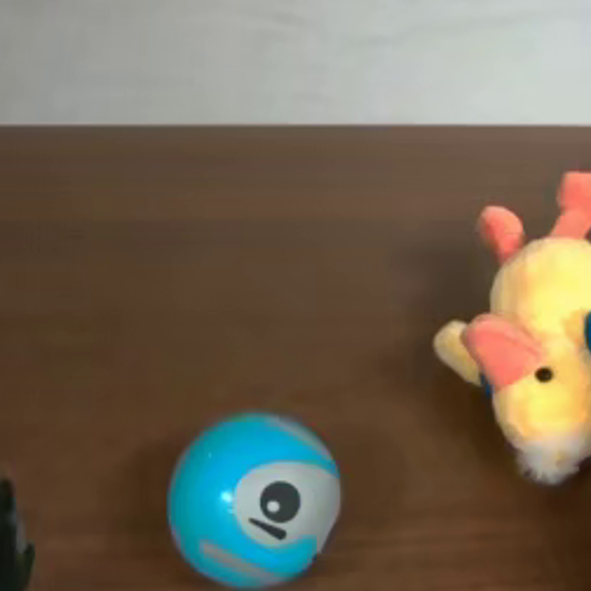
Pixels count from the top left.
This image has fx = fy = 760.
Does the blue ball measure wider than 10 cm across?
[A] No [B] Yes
[A]
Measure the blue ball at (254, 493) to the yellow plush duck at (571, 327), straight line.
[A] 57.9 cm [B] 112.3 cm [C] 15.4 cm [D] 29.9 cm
[C]
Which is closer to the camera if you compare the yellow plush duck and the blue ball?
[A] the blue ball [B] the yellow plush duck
[A]
